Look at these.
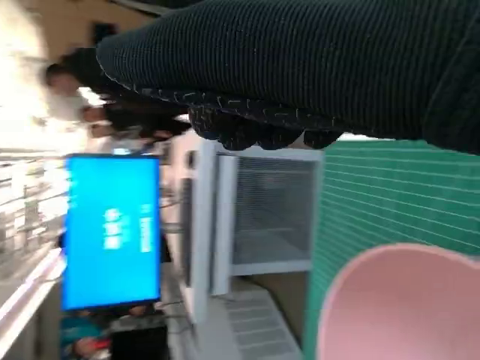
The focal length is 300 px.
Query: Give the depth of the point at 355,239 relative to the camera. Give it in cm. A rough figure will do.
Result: ~37 centimetres.
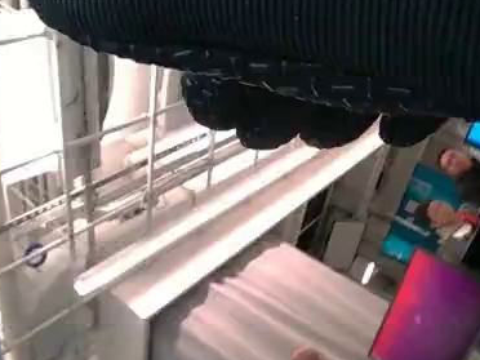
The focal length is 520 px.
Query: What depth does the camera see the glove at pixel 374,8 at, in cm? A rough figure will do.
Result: ~6 centimetres.
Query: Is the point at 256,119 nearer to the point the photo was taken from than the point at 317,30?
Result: Nope.
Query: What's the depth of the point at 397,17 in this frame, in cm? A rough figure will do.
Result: ~6 centimetres.
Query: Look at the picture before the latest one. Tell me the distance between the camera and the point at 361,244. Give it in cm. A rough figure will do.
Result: ~36 centimetres.
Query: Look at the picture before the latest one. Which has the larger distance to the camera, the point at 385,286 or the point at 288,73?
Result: The point at 385,286.
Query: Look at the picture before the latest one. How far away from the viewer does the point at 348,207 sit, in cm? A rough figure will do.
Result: ~39 centimetres.
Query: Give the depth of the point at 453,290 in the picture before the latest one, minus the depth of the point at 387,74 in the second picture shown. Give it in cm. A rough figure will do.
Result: 16 centimetres.
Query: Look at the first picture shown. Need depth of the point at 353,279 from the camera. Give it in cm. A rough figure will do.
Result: ~25 centimetres.
